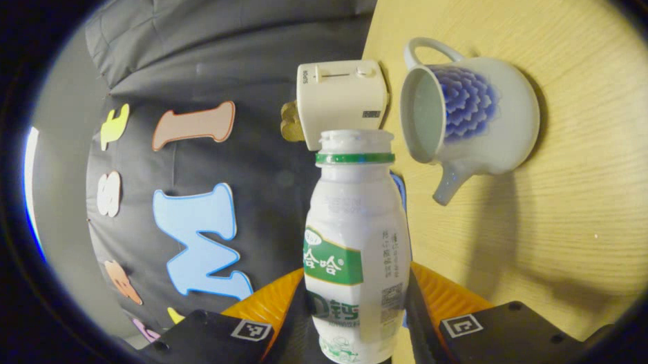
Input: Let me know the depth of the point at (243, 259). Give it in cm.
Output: 52.6
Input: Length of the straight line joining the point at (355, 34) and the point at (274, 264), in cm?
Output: 76.6
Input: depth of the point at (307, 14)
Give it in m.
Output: 0.468
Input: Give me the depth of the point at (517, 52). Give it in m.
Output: 0.084
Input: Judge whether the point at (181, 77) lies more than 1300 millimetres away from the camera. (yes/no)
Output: No.
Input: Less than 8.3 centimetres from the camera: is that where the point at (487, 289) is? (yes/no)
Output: No.
